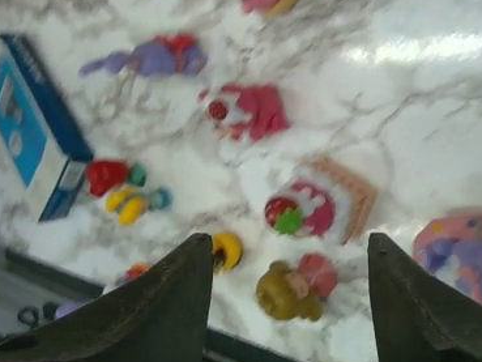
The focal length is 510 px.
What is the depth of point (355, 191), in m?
0.317
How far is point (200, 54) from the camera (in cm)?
40.6
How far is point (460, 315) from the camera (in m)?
0.084
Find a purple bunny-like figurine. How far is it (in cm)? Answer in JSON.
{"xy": [166, 54], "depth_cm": 38.3}
